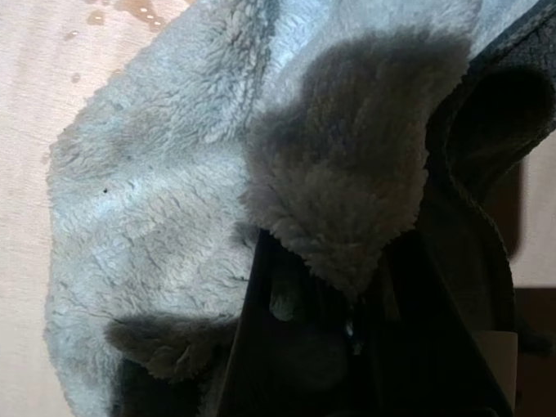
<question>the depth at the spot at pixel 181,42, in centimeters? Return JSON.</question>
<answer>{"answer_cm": 11.8}</answer>
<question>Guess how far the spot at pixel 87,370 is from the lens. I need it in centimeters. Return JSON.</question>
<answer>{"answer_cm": 12.5}</answer>
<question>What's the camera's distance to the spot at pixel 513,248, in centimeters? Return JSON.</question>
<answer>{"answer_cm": 13.2}</answer>
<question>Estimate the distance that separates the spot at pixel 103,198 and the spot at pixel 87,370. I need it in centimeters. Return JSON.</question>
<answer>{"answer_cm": 4.0}</answer>
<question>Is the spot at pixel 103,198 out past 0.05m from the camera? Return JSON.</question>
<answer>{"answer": true}</answer>
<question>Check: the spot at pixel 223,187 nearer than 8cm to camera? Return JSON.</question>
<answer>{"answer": false}</answer>
